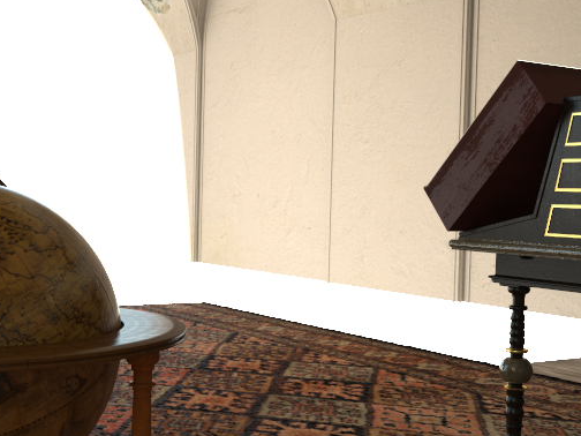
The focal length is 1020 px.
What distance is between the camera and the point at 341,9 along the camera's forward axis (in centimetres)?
1607

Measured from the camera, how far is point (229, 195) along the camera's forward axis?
63.5 feet

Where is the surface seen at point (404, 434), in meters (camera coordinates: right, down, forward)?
(0.65, 1.23, 5.79)

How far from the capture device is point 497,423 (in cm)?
612

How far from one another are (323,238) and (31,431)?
14099 millimetres

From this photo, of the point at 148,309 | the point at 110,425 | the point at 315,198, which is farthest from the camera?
the point at 315,198

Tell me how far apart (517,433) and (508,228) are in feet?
3.18

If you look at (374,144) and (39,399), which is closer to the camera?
(39,399)

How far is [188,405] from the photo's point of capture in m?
6.50

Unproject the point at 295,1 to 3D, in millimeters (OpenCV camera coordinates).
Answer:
(96, -3671, 17462)

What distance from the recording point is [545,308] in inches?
491

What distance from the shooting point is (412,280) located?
14571mm

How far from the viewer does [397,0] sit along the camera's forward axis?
14915 mm

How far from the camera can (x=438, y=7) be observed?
46.4 ft

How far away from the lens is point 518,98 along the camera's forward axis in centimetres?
429

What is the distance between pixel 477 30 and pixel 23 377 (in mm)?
11821

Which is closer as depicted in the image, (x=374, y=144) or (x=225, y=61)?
(x=374, y=144)

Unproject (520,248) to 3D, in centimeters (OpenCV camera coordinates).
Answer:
(99, 13, 435)

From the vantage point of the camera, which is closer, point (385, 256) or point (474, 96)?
point (474, 96)

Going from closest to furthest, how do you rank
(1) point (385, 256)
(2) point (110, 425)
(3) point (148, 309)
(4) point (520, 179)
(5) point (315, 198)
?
1. (4) point (520, 179)
2. (2) point (110, 425)
3. (3) point (148, 309)
4. (1) point (385, 256)
5. (5) point (315, 198)

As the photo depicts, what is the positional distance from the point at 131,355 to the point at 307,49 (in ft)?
48.9

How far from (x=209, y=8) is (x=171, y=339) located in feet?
58.9

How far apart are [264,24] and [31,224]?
1596cm
